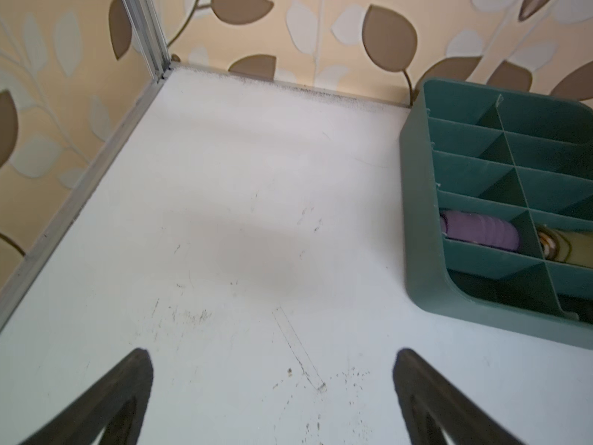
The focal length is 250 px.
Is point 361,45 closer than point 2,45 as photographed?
No

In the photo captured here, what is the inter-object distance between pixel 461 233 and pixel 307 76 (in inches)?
14.60

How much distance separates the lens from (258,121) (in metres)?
0.417

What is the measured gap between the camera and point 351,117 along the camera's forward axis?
1.467ft

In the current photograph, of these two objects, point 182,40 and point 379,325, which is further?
point 182,40

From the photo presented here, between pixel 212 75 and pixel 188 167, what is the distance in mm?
212

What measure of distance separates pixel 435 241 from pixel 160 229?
1.048 ft

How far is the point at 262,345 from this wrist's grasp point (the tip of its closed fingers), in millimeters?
188

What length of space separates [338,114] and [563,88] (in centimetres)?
36.6

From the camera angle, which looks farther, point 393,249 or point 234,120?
point 234,120

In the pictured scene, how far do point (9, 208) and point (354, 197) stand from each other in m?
0.453

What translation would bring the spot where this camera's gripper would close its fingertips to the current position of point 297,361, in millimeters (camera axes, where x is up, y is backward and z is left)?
(-86, -170, -10)

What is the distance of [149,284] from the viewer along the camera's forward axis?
277 mm

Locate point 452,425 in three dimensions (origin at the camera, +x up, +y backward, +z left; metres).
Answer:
(-0.049, -0.069, -0.040)

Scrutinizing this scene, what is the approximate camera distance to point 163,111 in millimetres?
405

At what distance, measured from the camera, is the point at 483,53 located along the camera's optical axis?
0.424 metres

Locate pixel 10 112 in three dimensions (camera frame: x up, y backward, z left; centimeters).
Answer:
(12.3, -26.6, 34.2)

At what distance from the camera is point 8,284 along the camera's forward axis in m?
0.290

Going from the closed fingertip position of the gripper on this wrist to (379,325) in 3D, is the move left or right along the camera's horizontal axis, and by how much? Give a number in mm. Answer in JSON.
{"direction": "right", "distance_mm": 102}

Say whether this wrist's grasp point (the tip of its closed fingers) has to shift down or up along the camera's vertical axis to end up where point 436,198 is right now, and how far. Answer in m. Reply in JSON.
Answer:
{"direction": "up", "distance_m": 0.075}

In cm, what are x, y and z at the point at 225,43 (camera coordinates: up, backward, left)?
(31.6, -45.6, 13.6)

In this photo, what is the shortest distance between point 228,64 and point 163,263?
397 millimetres

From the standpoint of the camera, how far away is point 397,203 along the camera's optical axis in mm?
375

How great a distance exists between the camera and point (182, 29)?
0.448m

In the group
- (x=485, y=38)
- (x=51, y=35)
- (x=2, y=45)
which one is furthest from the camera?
(x=485, y=38)

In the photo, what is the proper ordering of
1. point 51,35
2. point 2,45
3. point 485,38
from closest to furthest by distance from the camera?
point 2,45, point 51,35, point 485,38

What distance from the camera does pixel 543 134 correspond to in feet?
1.399
